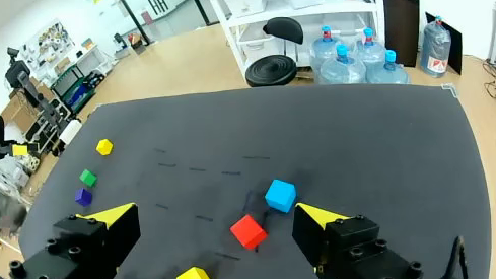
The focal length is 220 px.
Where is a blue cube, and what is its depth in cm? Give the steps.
Position in the image: (281, 195)
Edges: (276, 208), (286, 182)
Size in the image = √((286 − 276)² + (208 − 182)²) = 28 px
True size ≈ 3.5 cm
Distance from the camera = focal length × true size ÷ size in the image = 220 × 3.5 ÷ 28 = 27.5 cm
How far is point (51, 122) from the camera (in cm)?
200.1
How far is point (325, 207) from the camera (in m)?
0.246
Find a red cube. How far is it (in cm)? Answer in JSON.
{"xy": [248, 229], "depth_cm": 23.8}
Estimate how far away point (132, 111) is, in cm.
63.2
